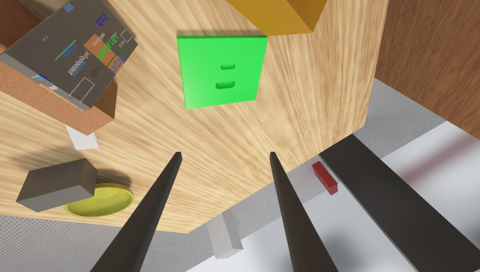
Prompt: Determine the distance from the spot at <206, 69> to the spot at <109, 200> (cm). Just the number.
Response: 38.0

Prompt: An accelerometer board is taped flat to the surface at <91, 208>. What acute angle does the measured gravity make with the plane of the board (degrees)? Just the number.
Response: 46

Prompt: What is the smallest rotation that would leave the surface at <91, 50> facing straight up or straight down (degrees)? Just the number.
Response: 57

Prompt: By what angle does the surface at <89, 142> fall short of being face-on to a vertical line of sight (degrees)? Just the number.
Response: 0

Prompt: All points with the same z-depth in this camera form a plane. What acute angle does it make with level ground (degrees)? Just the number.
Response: 51

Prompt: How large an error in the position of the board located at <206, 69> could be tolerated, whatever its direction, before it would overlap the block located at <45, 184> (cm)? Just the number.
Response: 20.1

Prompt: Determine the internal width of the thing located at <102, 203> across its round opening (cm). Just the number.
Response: 10.8

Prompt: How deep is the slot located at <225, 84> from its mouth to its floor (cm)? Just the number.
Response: 0.9

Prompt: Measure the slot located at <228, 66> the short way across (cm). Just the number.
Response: 1.0

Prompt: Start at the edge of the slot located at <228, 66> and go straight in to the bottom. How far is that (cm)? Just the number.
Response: 0.5

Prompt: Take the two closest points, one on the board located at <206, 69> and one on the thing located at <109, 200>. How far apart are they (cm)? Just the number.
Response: 21.8

